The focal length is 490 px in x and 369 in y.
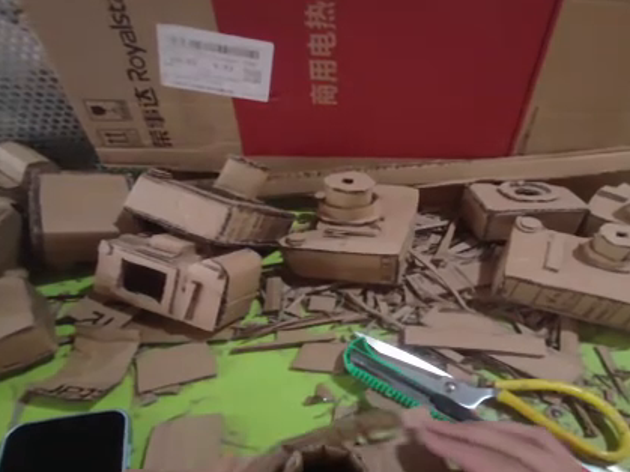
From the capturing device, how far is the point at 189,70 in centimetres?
48.4

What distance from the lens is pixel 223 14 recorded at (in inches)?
17.51

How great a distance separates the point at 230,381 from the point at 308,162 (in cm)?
31.1

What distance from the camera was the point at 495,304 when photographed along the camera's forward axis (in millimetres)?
445

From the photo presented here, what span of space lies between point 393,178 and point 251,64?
20.2 centimetres

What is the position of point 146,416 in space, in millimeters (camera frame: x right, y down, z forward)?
(-124, 181, 375)

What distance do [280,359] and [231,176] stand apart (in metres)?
0.229

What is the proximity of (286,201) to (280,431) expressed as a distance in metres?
0.337

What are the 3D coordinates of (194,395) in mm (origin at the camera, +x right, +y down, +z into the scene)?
(-93, 166, 387)

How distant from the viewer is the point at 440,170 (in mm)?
531

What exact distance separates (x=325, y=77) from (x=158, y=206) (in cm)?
22.3

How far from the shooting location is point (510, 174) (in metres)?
0.522

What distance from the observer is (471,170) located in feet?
1.723

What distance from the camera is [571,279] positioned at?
0.394 m

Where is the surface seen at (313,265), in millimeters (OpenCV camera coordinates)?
(1, 37, 460)

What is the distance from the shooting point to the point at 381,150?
1.766ft

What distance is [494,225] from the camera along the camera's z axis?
484mm

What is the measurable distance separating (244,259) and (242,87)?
0.751 ft
